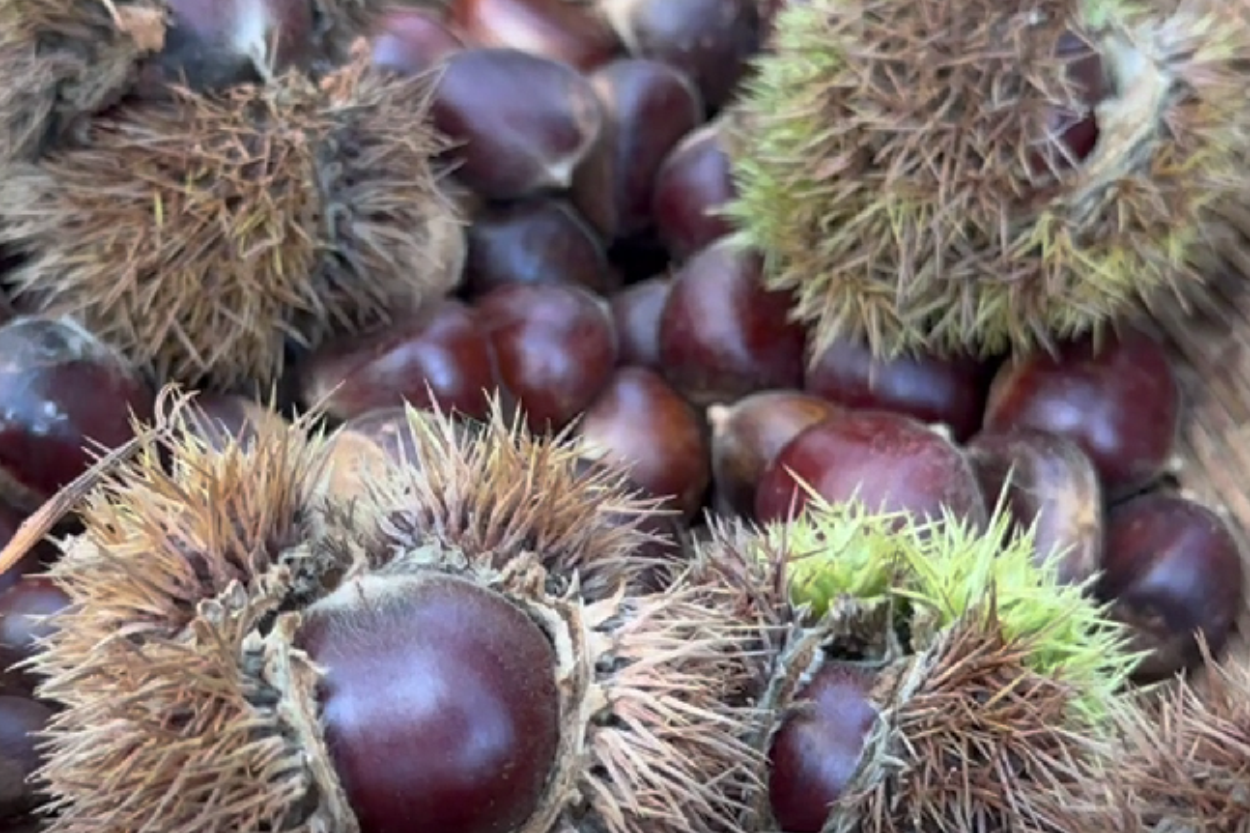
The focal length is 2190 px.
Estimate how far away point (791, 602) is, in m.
0.215
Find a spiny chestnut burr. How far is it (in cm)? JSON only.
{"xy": [385, 725], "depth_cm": 17.7}
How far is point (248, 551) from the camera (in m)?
0.184
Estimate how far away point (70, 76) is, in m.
0.247
